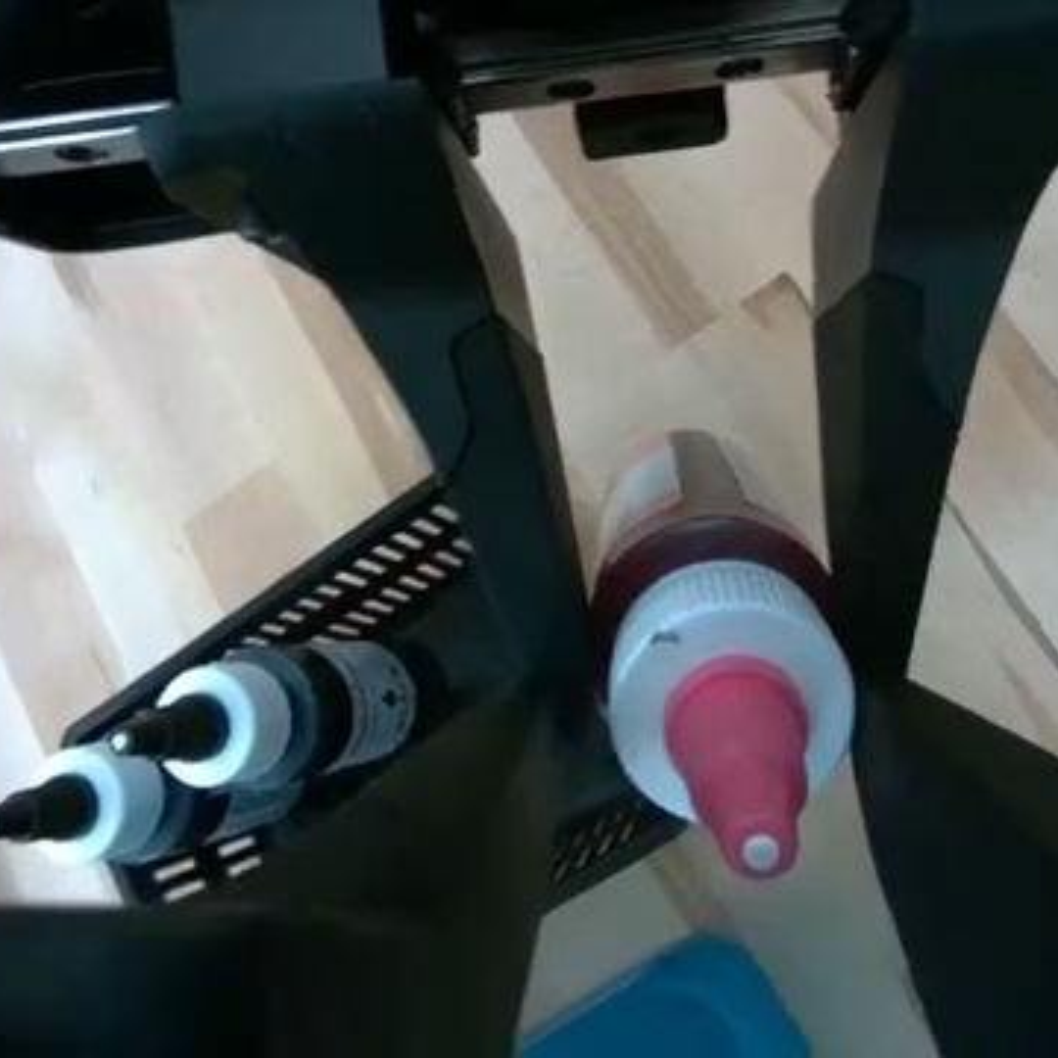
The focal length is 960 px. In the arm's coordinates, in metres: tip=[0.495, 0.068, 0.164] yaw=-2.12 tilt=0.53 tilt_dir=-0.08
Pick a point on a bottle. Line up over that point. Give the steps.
Bottle: at (730, 674)
Spot straight below the gripper: (713, 705)
Error right in the image ≈ 0.004 m
Error up in the image ≈ 0.003 m
Image right, in the arm's axes = (cos(yaw), sin(yaw)) = (cos(-2.12), sin(-2.12)) = (-0.522, -0.853)
Image up, in the arm's axes = (-sin(yaw), cos(yaw)) = (0.853, -0.522)
Move = error right · image right + error up · image up = 0.004 · (-0.522, -0.853) + 0.003 · (0.853, -0.522) = (0.000, -0.005) m
Target = tip + move = (0.495, 0.068) + (0.000, -0.005) = (0.495, 0.063) m
Length of the move = √(0.000² + (-0.005)²) = 0.005 m
Already lined up (within 0.02 m)? 0.005 < 0.02, so yes
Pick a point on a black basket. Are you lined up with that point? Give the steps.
Black basket: at (386, 589)
Spot straight below the gripper: (713, 705)
Error right in the image ≈ -0.126 m
Error up in the image ≈ 0.026 m
Image right, in the arm's axes = (cos(yaw), sin(yaw)) = (cos(-2.12), sin(-2.12)) = (-0.522, -0.853)
Image up, in the arm's axes = (-sin(yaw), cos(yaw)) = (0.853, -0.522)
Move = error right · image right + error up · image up = -0.126 · (-0.522, -0.853) + 0.026 · (0.853, -0.522) = (0.088, 0.094) m
Target = tip + move = (0.495, 0.068) + (0.088, 0.094) = (0.583, 0.162) m
Length of the move = √(0.088² + 0.094²) = 0.129 m
Lined up (within 0.02 m)? 0.129 ≥ 0.02, so no
